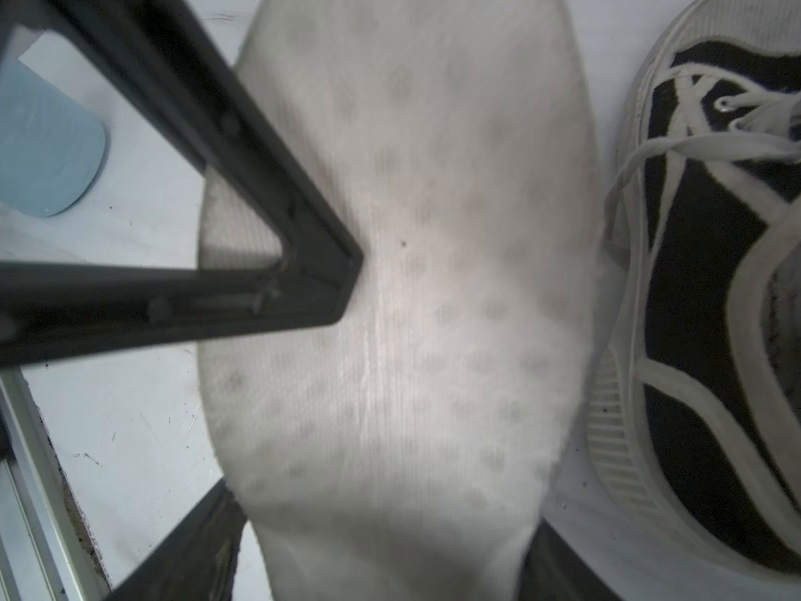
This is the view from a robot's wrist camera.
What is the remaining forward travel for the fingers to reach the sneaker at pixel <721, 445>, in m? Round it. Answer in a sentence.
Projected onto the approach axis, the distance from the fingertips to the sneaker at pixel <721, 445> comes to 0.01 m.
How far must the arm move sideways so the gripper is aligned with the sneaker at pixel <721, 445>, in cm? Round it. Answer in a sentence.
Lining my fingers up with the sneaker at pixel <721, 445> takes a sideways move of 11 cm right.
